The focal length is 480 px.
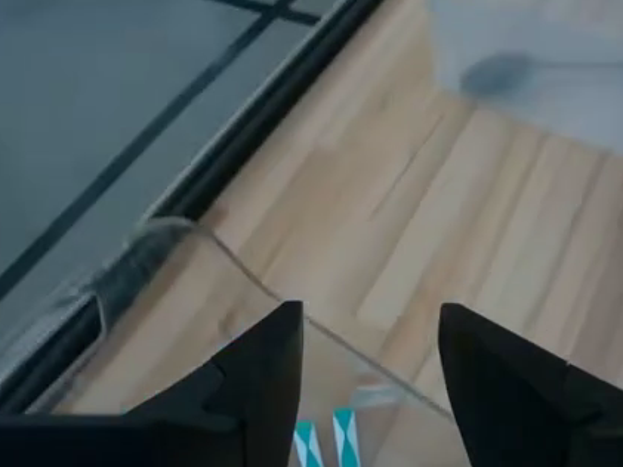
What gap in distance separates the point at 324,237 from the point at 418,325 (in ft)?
0.269

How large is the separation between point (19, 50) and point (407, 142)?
2.223 metres

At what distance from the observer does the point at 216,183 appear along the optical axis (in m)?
0.342

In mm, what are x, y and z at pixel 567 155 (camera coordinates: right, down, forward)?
(169, -51, 308)

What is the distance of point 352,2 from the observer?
0.425 meters

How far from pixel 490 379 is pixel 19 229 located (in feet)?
5.545

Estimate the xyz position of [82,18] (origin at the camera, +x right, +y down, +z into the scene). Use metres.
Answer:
(-0.971, -0.914, 2.101)

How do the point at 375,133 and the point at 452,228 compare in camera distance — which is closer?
the point at 452,228

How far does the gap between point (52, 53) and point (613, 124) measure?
218.0 centimetres

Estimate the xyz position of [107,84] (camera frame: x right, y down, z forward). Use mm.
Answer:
(-753, -549, 1822)

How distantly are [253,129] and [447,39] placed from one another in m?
0.149

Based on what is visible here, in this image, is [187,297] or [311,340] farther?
[187,297]

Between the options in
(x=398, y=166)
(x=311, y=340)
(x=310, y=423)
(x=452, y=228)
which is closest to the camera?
(x=310, y=423)

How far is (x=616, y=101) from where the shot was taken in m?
0.325

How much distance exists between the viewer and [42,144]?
1.696m

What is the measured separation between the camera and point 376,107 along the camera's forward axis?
1.185ft

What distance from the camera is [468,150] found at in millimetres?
324

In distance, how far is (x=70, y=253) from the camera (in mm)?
1418

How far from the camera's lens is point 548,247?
27.5 cm

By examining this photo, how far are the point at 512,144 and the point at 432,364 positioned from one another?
16.6cm

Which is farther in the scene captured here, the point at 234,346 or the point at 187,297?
the point at 187,297

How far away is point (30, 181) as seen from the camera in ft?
5.265

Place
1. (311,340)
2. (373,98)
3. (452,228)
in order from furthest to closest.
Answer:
(373,98), (452,228), (311,340)
